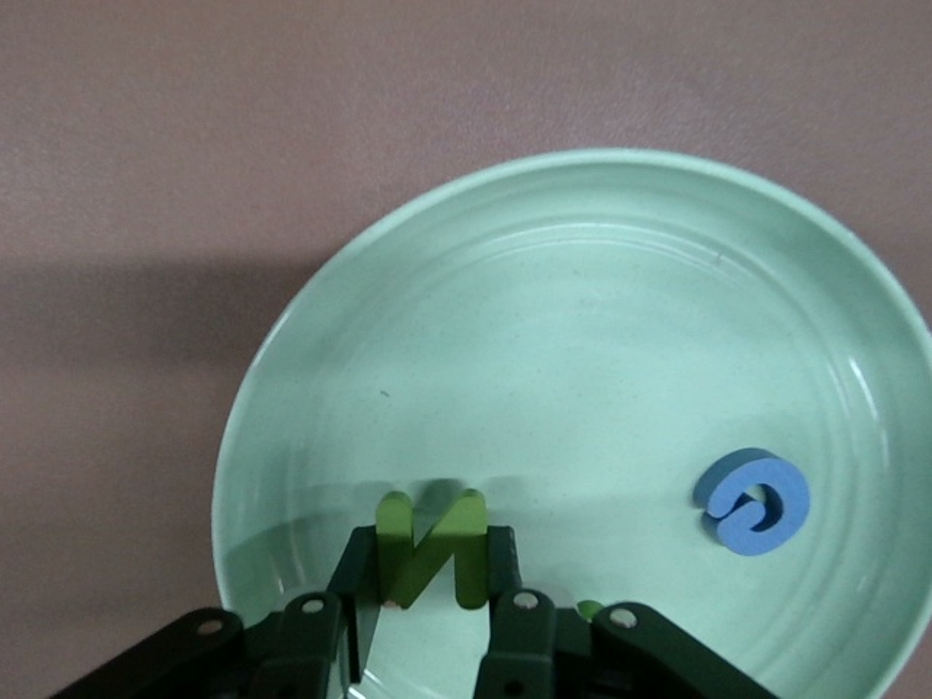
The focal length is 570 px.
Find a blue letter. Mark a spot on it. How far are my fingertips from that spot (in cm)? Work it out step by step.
Where the fingertips would meet: at (432, 557), depth ≈ 16.4 cm
Blue letter: at (753, 503), depth ≈ 16.4 cm
Ahead = object depth − fingertip depth = 16.4 − 16.4 = 0.0 cm
Right of the fingertips ≈ 9.4 cm
Down from the fingertips ≈ -1.6 cm
Distance = √(ahead² + right² + down²) = √(0.0² + 9.4² + (-1.6)²) = 9.5 cm
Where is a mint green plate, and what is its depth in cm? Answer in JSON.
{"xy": [612, 322], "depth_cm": 15.7}
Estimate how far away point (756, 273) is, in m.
0.15
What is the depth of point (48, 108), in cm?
14.3
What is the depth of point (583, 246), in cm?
15.0
